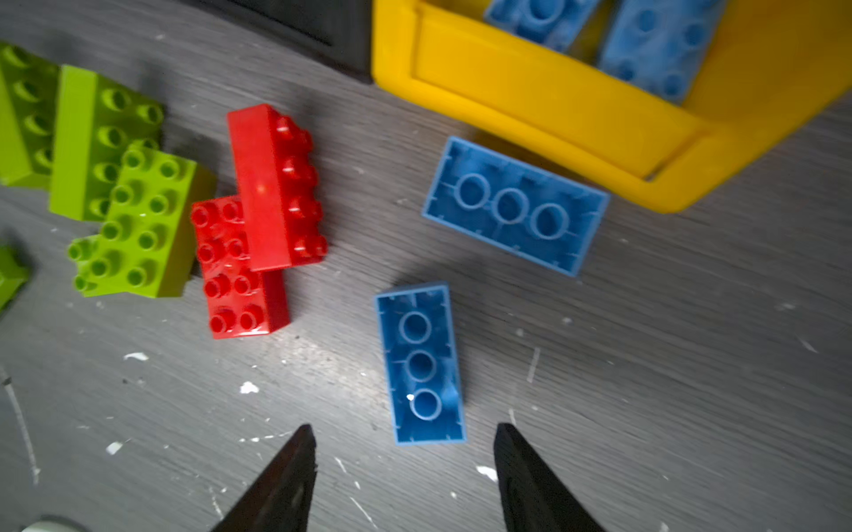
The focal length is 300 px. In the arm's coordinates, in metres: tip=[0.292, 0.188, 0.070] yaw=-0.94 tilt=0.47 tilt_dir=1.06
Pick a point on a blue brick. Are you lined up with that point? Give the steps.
Blue brick: pixel (510, 204)
Going straight down, the gripper lands at: (422, 388)
Gap right in the image ≈ 0.035 m
Gap up in the image ≈ 0.073 m
Image right, in the arm's axes = (cos(yaw), sin(yaw)) = (cos(-0.94), sin(-0.94)) = (0.590, -0.808)
Image up, in the arm's axes = (-sin(yaw), cos(yaw)) = (0.808, 0.590)
Move = gap right · image right + gap up · image up = 0.035 · (0.590, -0.808) + 0.073 · (0.808, 0.590) = (0.080, 0.015) m
Target = tip + move = (0.292, 0.188) + (0.080, 0.015) = (0.372, 0.203) m
Length of the move = √(0.080² + 0.015²) = 0.081 m
Lined up (within 0.02 m)? 0.081 ≥ 0.02, so no
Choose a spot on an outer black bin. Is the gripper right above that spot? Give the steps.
Outer black bin: pixel (326, 28)
Going straight down, the gripper lands at: (422, 388)
Gap right in the image ≈ -0.032 m
Gap up in the image ≈ 0.130 m
Image right, in the arm's axes = (cos(yaw), sin(yaw)) = (cos(-0.94), sin(-0.94)) = (0.590, -0.808)
Image up, in the arm's axes = (-sin(yaw), cos(yaw)) = (0.808, 0.590)
Move = gap right · image right + gap up · image up = -0.032 · (0.590, -0.808) + 0.130 · (0.808, 0.590) = (0.086, 0.103) m
Target = tip + move = (0.292, 0.188) + (0.086, 0.103) = (0.378, 0.291) m
Length of the move = √(0.086² + 0.103²) = 0.134 m
Lined up (within 0.02 m)? 0.134 ≥ 0.02, so no
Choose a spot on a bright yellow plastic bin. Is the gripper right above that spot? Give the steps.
Bright yellow plastic bin: pixel (661, 152)
Going straight down, the gripper lands at: (422, 388)
Gap right in the image ≈ 0.078 m
Gap up in the image ≈ 0.084 m
Image right, in the arm's axes = (cos(yaw), sin(yaw)) = (cos(-0.94), sin(-0.94)) = (0.590, -0.808)
Image up, in the arm's axes = (-sin(yaw), cos(yaw)) = (0.808, 0.590)
Move = gap right · image right + gap up · image up = 0.078 · (0.590, -0.808) + 0.084 · (0.808, 0.590) = (0.114, -0.013) m
Target = tip + move = (0.292, 0.188) + (0.114, -0.013) = (0.406, 0.175) m
Length of the move = √(0.114² + (-0.013)²) = 0.115 m
Lined up (within 0.02 m)? 0.115 ≥ 0.02, so no
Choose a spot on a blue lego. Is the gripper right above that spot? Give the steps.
Blue lego: pixel (661, 34)
Going straight down, the gripper lands at: (422, 388)
Gap right in the image ≈ 0.084 m
Gap up in the image ≈ 0.125 m
Image right, in the arm's axes = (cos(yaw), sin(yaw)) = (cos(-0.94), sin(-0.94)) = (0.590, -0.808)
Image up, in the arm's axes = (-sin(yaw), cos(yaw)) = (0.808, 0.590)
Move = gap right · image right + gap up · image up = 0.084 · (0.590, -0.808) + 0.125 · (0.808, 0.590) = (0.151, 0.006) m
Target = tip + move = (0.292, 0.188) + (0.151, 0.006) = (0.443, 0.194) m
Length of the move = √(0.151² + 0.006²) = 0.151 m
Lined up (within 0.02 m)? 0.151 ≥ 0.02, so no
